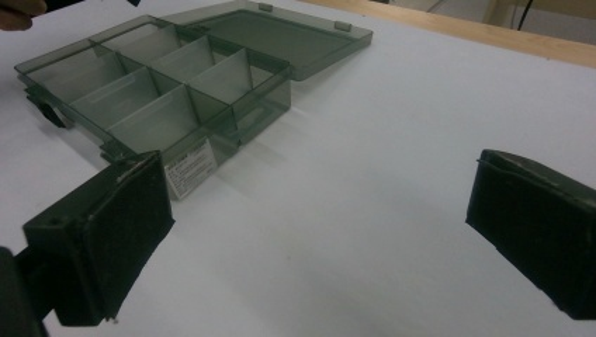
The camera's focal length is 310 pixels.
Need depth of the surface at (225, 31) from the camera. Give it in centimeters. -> About 37.2 cm
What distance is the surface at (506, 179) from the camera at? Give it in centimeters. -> About 7.5 cm
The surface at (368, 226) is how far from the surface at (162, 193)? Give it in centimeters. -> About 13.0 cm
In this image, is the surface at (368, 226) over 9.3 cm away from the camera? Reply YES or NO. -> YES
